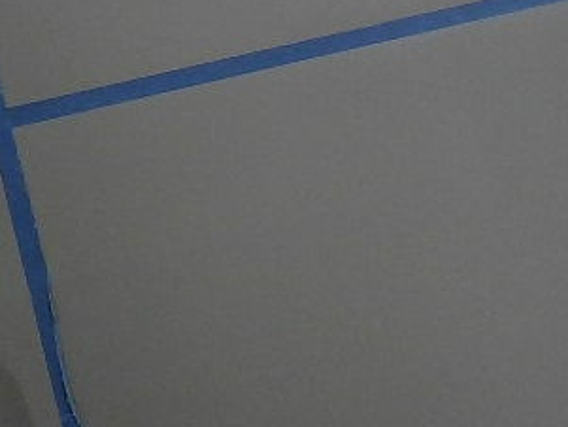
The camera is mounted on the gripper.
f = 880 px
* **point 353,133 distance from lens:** 17 in.
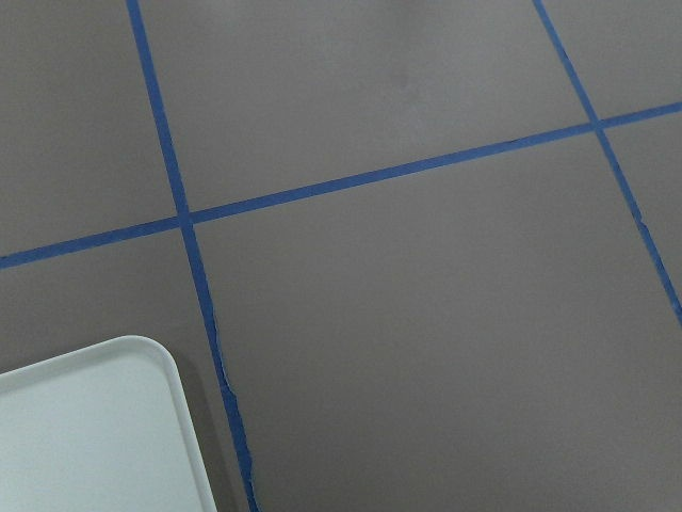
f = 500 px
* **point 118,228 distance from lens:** 15 in.
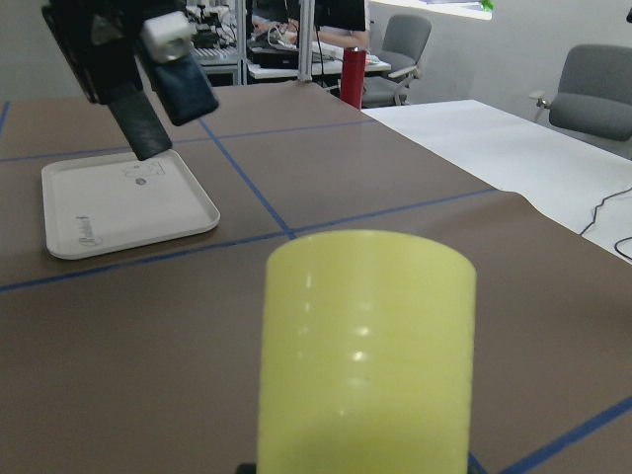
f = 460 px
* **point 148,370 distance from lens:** 17 in.
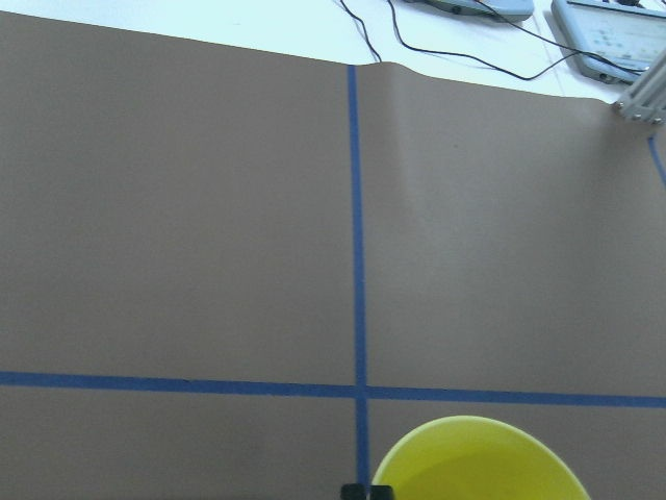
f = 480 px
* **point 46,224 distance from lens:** 16 in.
